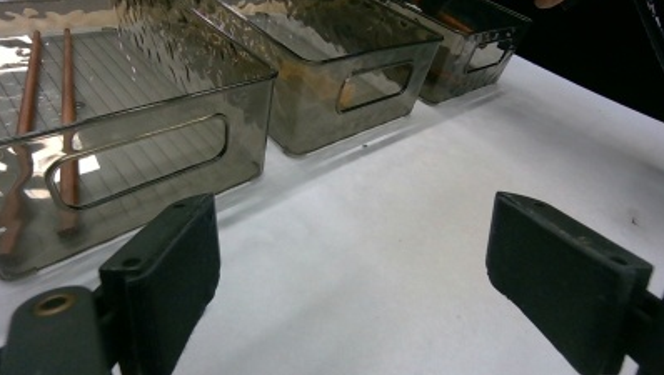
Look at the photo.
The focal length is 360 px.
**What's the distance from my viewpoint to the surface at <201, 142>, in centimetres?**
18.9

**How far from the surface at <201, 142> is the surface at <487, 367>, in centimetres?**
18.7

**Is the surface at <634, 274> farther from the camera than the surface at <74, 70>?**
Nope.

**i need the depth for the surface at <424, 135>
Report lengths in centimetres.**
33.3

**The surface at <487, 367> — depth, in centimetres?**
18.2

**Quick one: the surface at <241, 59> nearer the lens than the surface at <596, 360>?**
Nope.

